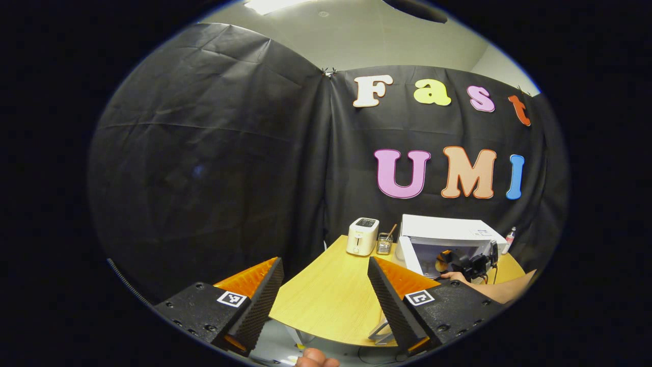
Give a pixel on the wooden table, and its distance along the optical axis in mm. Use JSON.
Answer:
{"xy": [326, 301], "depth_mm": 383}

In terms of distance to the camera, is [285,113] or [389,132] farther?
[389,132]

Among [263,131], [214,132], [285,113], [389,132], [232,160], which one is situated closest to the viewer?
[214,132]

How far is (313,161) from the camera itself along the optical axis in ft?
3.069

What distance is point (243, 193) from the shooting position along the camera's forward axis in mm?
530

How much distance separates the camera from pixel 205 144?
0.381 m

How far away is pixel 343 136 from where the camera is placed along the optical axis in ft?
3.295

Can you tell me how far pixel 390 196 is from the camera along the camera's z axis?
867 mm

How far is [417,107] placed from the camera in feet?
2.406

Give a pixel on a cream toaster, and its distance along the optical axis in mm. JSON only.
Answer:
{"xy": [361, 236], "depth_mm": 670}

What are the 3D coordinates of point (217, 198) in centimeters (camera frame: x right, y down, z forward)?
(-34.4, 4.3, 43.7)

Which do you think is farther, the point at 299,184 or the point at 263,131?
the point at 299,184

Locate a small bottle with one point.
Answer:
(509, 238)

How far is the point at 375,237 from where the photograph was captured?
0.749 m

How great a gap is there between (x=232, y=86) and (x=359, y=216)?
1001 millimetres

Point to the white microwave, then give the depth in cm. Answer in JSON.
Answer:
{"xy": [440, 237], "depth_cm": 38.6}

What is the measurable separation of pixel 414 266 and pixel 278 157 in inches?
26.02

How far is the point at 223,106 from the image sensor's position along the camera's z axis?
403 mm

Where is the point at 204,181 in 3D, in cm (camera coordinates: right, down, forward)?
(-36.4, -1.5, 39.4)

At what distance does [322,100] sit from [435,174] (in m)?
0.891

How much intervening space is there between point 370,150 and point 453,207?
612 mm
